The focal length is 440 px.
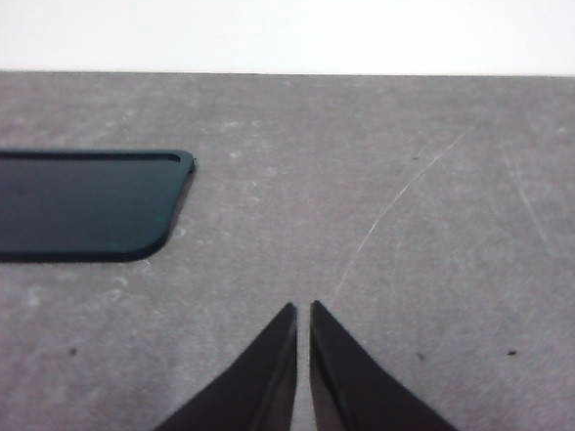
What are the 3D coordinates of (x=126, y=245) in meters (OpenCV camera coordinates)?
(-0.115, 0.022, 0.320)

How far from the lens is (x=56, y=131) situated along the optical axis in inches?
19.69

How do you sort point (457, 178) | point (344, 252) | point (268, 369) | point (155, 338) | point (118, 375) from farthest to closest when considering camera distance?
point (457, 178) > point (344, 252) > point (155, 338) > point (118, 375) > point (268, 369)

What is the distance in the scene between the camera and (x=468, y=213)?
36.8 cm

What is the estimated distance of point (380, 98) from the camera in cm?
59.9

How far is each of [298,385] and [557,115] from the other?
0.504 metres

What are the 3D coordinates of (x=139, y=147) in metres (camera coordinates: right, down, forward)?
(-0.155, -0.072, 0.469)

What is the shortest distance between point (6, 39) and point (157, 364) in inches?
24.74

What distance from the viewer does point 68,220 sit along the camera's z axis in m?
0.354

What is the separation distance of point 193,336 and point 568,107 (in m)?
0.568

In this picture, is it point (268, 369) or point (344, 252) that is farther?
point (344, 252)

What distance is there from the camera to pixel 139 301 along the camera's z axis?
11.28 inches

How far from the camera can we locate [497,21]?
0.615 m

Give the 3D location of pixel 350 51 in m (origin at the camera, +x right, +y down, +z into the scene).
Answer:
(0.093, -0.242, 0.646)

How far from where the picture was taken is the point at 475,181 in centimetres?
41.2

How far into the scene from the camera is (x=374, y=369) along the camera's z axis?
0.279 ft

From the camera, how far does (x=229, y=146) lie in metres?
0.473

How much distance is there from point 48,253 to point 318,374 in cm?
27.2

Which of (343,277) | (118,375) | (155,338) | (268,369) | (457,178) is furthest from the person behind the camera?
(457,178)

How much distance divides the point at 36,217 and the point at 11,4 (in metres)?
0.445

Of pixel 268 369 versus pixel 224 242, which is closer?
pixel 268 369

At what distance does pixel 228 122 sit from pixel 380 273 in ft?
0.983
